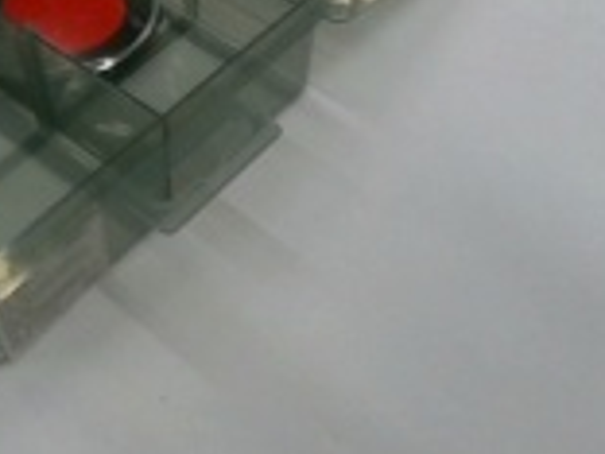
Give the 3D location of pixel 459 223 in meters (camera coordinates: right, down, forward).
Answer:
(0.042, -0.001, 0.237)

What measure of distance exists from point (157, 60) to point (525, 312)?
132 mm

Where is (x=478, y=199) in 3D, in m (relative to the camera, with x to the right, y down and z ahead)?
(0.048, -0.008, 0.242)

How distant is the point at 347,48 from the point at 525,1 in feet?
0.21

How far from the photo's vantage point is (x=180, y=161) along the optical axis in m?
0.21

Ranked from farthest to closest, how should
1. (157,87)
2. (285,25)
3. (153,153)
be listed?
(157,87) > (285,25) > (153,153)

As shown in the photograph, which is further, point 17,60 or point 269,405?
point 17,60

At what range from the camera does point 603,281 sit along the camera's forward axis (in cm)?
22.9

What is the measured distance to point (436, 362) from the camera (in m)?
0.21

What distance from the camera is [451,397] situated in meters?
0.21

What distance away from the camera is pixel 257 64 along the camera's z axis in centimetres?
22.0

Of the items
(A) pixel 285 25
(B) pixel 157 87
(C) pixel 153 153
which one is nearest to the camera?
(C) pixel 153 153

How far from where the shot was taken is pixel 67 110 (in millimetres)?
228

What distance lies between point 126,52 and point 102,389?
4.22 inches

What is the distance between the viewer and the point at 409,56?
27.4cm

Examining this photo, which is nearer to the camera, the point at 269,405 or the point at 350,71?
the point at 269,405

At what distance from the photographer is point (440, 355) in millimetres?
213

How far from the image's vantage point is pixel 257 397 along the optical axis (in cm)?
20.3

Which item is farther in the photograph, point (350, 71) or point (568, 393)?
point (350, 71)

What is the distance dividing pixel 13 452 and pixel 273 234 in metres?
0.09

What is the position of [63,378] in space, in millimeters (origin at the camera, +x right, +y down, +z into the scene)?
(-59, 37, 202)

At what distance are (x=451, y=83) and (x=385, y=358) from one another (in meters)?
0.10

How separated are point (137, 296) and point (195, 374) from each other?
27 millimetres
